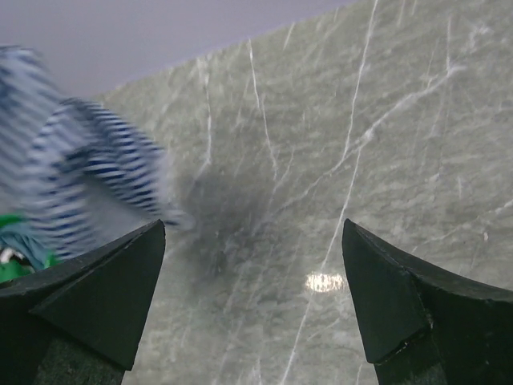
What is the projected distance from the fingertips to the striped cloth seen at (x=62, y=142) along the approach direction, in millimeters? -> 97 millimeters
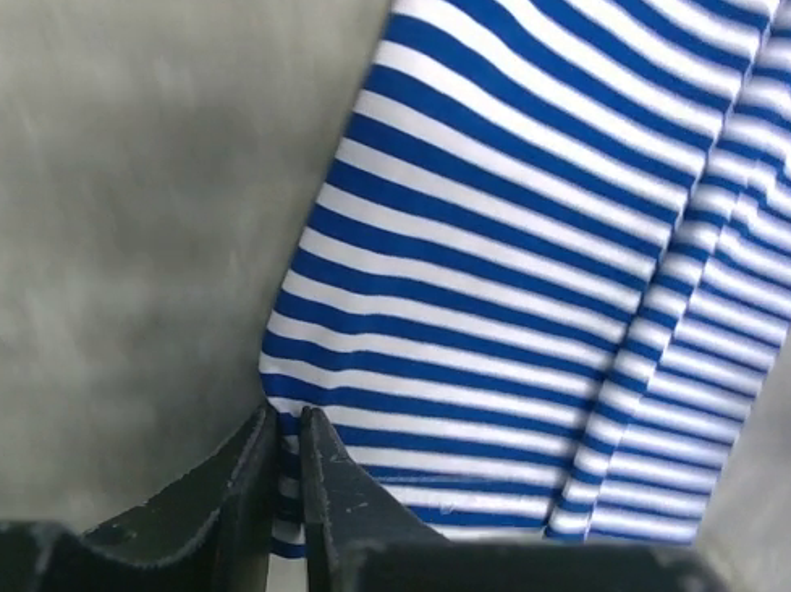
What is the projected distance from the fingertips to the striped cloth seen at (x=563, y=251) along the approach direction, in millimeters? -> 43 millimeters
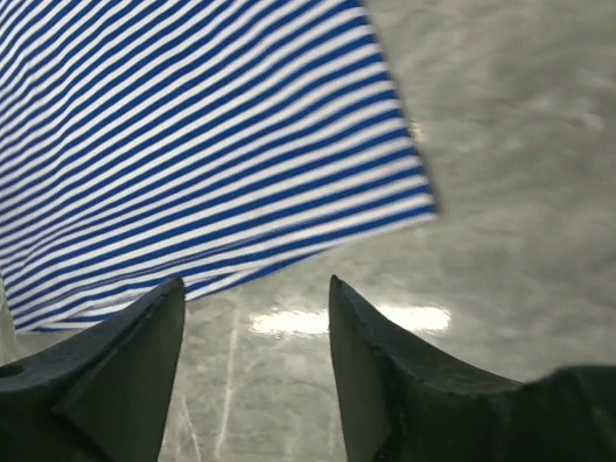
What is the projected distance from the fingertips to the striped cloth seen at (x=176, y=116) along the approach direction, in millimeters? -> 166 millimeters
